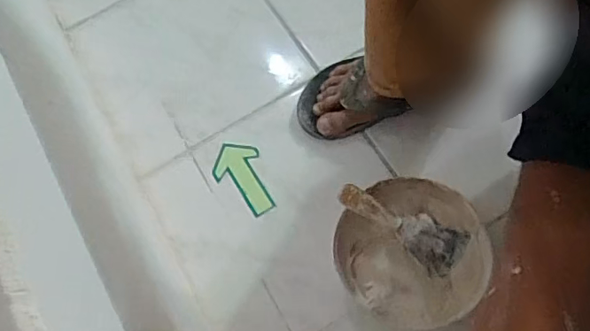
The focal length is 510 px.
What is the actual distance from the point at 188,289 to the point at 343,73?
35.1 cm

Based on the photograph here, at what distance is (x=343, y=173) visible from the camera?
0.674 meters

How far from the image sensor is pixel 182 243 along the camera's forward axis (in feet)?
2.174

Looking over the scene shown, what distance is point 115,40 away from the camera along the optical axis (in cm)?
78.7

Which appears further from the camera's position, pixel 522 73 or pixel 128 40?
pixel 128 40

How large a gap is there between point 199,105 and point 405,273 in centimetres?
37.1

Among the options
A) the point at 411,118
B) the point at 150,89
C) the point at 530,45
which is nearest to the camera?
the point at 530,45

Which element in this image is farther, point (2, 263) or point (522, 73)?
point (522, 73)

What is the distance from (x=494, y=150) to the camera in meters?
0.638

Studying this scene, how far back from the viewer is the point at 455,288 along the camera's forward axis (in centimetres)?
58.5

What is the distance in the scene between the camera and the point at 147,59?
76.9 cm

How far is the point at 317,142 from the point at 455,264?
234mm

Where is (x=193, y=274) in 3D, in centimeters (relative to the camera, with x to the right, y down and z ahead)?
(-12.8, 13.8, 64.4)

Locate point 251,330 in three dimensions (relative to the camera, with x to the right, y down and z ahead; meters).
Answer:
(-0.052, 0.197, 0.611)

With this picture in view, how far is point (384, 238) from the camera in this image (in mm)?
623

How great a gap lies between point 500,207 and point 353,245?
0.188 metres

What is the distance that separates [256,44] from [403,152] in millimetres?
278

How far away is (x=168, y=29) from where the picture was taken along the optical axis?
78.8cm

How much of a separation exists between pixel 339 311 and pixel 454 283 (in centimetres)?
13.6

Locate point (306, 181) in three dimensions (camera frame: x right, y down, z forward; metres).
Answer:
(0.015, 0.022, 0.680)

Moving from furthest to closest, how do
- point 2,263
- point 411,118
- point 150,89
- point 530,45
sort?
1. point 150,89
2. point 411,118
3. point 530,45
4. point 2,263

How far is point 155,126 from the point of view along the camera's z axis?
73.4 centimetres

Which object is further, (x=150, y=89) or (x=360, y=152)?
(x=150, y=89)
